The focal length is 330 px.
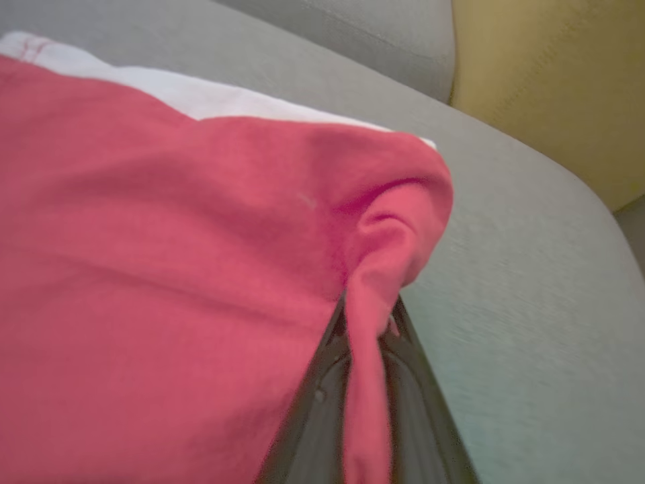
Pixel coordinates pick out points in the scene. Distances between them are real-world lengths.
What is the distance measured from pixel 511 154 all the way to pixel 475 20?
0.257 m

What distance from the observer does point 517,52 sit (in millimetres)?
353

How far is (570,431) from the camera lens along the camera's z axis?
0.502 feet

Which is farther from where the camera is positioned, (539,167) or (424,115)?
(539,167)

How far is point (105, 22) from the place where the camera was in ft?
0.670

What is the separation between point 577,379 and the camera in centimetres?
17.2

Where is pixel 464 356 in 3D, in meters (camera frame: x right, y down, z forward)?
(0.072, 0.058, 0.157)

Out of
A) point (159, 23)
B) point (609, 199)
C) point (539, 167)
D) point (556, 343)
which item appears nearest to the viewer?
point (556, 343)

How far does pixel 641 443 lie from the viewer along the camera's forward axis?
16.4cm

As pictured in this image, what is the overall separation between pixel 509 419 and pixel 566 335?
81mm

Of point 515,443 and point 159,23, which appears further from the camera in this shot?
point 159,23

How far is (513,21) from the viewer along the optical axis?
36.0 centimetres

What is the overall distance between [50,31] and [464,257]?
253 millimetres

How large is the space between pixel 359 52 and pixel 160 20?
24.0cm

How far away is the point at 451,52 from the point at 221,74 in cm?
38.0

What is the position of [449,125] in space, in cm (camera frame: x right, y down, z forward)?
(10.8, -10.0, 28.0)

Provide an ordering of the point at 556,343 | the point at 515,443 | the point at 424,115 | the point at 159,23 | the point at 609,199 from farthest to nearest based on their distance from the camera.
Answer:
the point at 609,199, the point at 424,115, the point at 159,23, the point at 556,343, the point at 515,443

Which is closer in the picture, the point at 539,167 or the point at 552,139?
the point at 539,167

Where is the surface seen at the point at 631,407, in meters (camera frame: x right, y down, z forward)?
(0.195, 0.105, 0.175)

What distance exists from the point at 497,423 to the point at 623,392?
0.377 ft

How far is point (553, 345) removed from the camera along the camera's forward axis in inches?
7.11

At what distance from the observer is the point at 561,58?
1.056 feet

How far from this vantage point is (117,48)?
194mm
